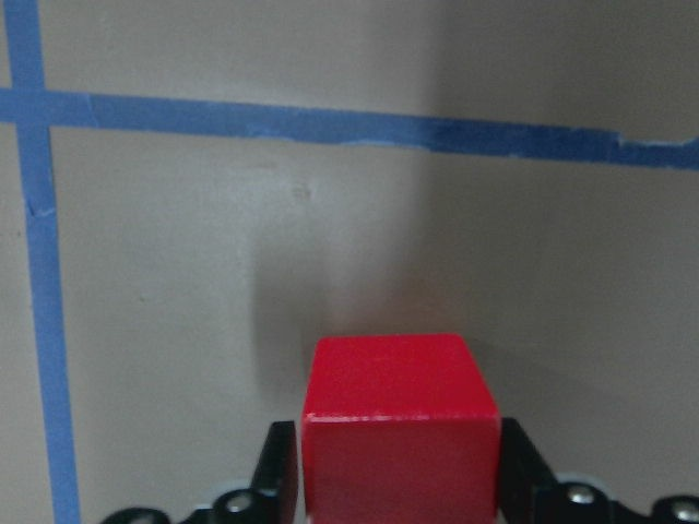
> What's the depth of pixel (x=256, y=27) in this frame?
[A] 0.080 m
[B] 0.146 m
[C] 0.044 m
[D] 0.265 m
[B]
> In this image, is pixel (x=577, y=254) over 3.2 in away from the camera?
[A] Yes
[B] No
[A]
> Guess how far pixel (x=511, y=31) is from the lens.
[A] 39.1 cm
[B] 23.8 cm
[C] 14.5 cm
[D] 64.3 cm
[C]
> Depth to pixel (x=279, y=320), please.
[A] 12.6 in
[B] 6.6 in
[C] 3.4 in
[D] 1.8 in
[B]
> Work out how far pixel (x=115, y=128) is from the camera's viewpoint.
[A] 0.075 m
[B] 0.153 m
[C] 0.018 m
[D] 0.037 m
[B]
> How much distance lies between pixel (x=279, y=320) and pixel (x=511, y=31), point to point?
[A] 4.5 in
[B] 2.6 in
[A]
